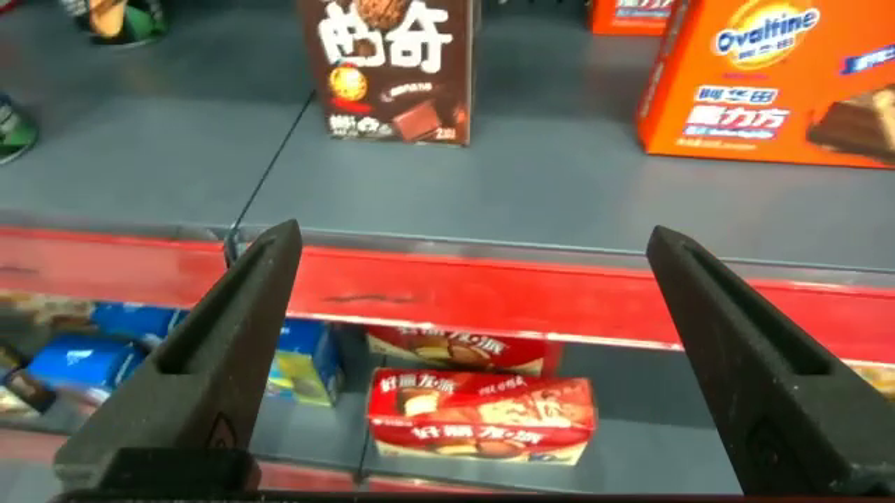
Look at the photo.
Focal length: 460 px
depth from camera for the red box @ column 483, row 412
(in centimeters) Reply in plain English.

In this image, the depth of the red box @ column 483, row 412 is roughly 47 centimeters.

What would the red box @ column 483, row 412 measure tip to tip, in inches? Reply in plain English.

From one end to the other, the red box @ column 483, row 412 is roughly 9 inches.

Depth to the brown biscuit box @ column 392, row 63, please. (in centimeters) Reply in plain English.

The z-distance from the camera to the brown biscuit box @ column 392, row 63 is 26 centimeters.

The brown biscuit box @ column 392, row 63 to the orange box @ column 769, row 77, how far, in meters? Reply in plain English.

From the brown biscuit box @ column 392, row 63 to the orange box @ column 769, row 77 it is 0.20 meters.

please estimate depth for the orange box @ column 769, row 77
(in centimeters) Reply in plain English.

From the lens, the orange box @ column 769, row 77 is about 23 centimeters away.

